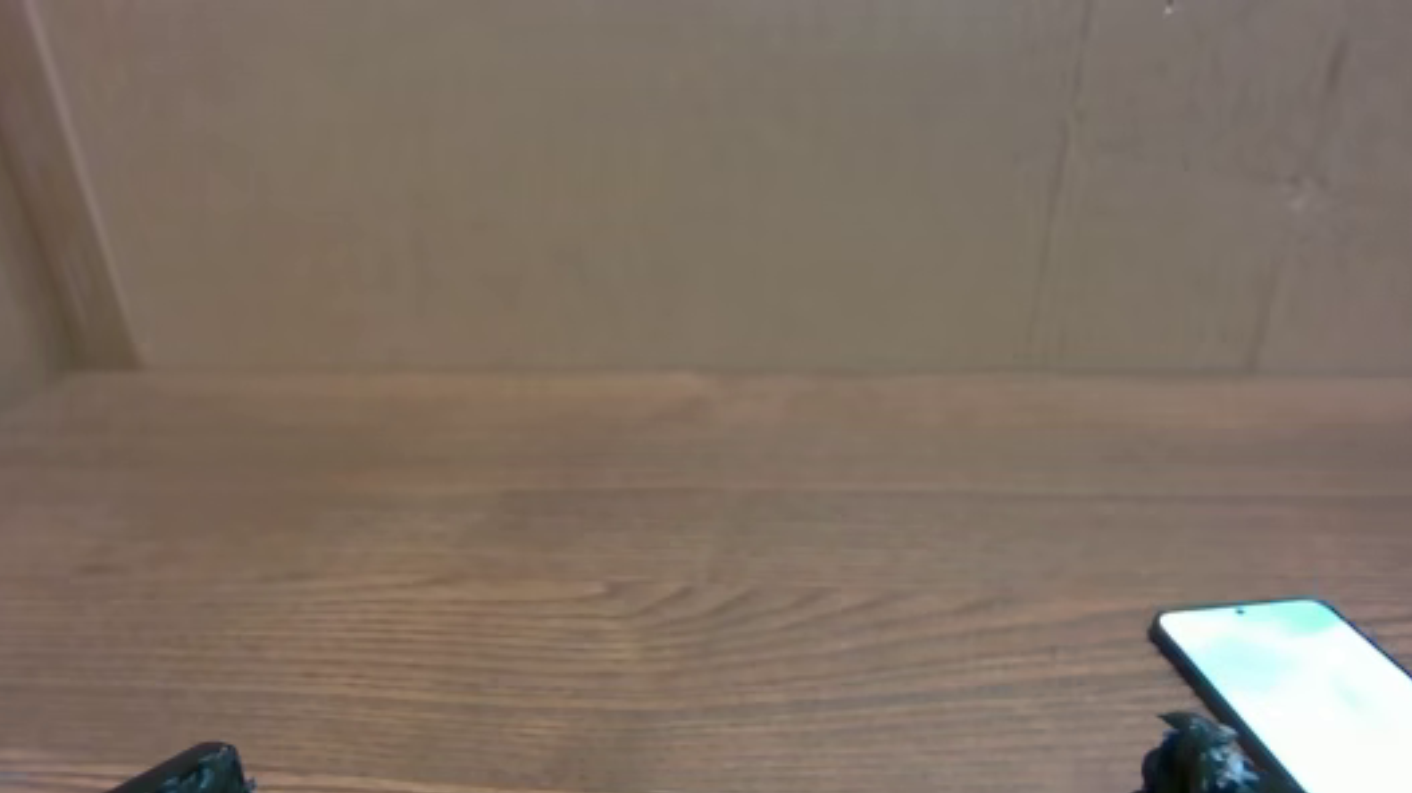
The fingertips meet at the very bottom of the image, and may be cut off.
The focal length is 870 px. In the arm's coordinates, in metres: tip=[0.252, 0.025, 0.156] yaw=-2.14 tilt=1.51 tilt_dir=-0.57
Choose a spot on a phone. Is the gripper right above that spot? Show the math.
Phone: at (1340, 722)
Spot straight below the gripper: below the picture
Error right in the picture ≈ 0.235 m
Error up in the picture ≈ 0.159 m
Picture right, in the arm's axes = (cos(yaw), sin(yaw)) = (cos(-2.14), sin(-2.14)) = (-0.539, -0.842)
Picture up, in the arm's axes = (-sin(yaw), cos(yaw)) = (0.842, -0.539)
Move = error right × picture right + error up × picture up = 0.235 × (-0.539, -0.842) + 0.159 × (0.842, -0.539) = (0.007, -0.284) m
Target = tip + move = (0.252, 0.025) + (0.007, -0.284) = (0.259, -0.259) m
Distance to move = √(0.007² + (-0.284)²) = 0.284 m
Lined up (within 0.02 m)? 0.284 ≥ 0.02, so no
